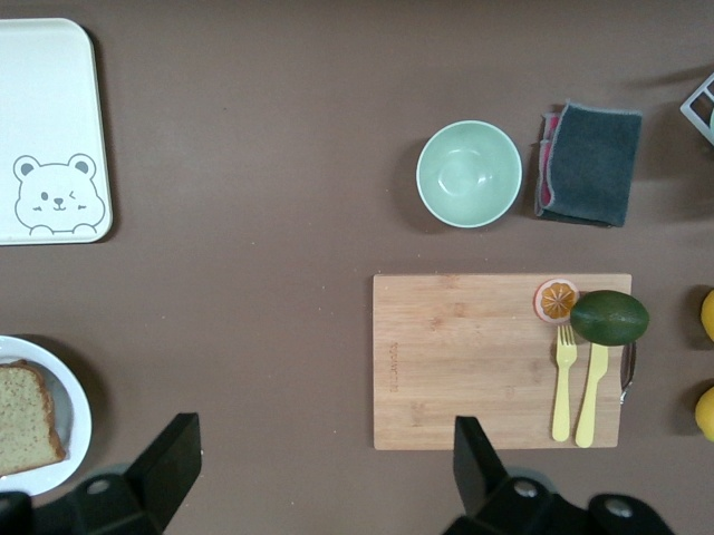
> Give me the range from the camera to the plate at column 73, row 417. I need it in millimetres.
approx. 572 mm
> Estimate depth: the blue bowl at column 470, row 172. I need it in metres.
approx. 0.528 m
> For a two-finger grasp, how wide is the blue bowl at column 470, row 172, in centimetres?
approx. 11.9 cm
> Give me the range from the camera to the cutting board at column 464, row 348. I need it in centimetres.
approx. 55.8 cm
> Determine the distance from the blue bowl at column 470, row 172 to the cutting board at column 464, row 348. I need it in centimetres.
approx. 22.3 cm
